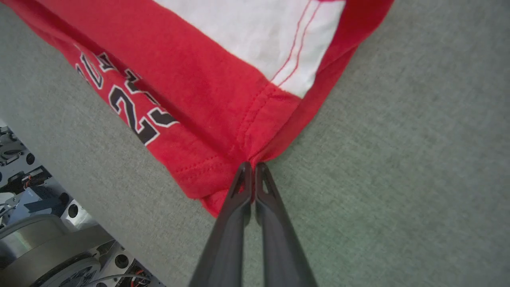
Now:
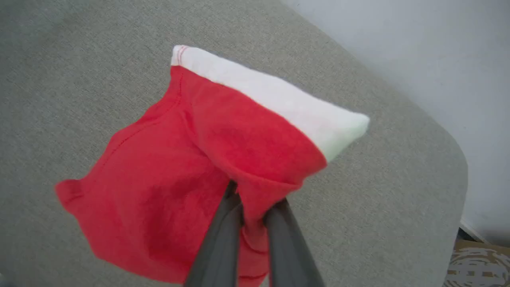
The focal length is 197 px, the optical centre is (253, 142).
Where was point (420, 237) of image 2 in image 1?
out of view
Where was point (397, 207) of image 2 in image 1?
out of view
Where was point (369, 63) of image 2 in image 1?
out of view
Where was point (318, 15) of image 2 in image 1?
out of view
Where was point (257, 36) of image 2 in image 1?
out of view
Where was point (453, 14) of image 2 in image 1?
out of view
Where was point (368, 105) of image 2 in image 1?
out of view
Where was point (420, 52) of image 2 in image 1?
out of view
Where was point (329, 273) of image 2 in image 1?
out of view
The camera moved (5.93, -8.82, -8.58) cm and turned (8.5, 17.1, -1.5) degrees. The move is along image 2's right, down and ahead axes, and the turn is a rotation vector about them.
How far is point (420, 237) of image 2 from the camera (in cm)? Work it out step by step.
In image 1: out of view, so can't triangulate
Depth by eye ≈ 25.7 cm
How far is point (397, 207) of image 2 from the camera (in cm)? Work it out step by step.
In image 1: out of view, so can't triangulate
Depth by eye ≈ 25.7 cm
